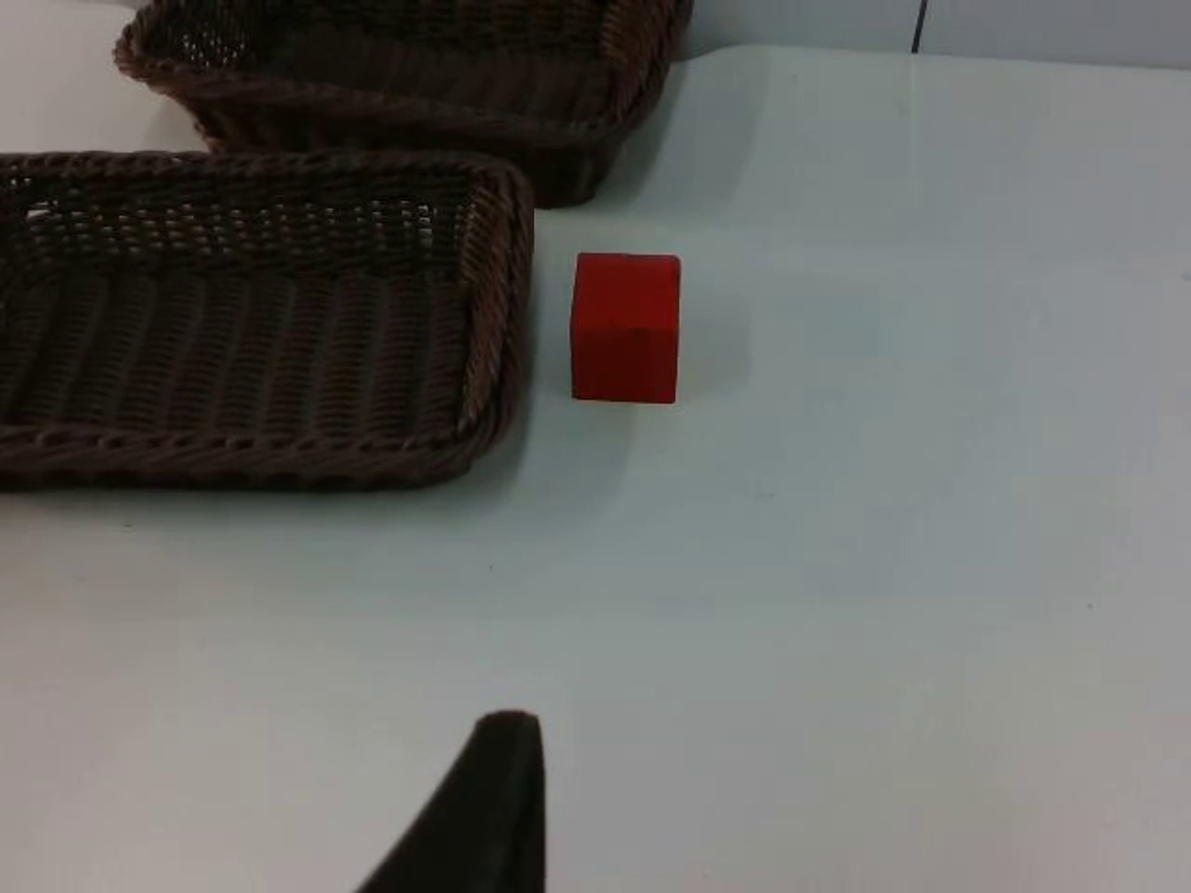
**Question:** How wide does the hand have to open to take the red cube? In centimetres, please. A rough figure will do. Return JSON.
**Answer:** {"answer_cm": 5}

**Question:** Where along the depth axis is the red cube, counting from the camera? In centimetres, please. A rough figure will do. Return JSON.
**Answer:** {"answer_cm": 49}

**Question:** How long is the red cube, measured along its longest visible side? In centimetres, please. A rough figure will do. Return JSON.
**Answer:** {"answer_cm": 7}

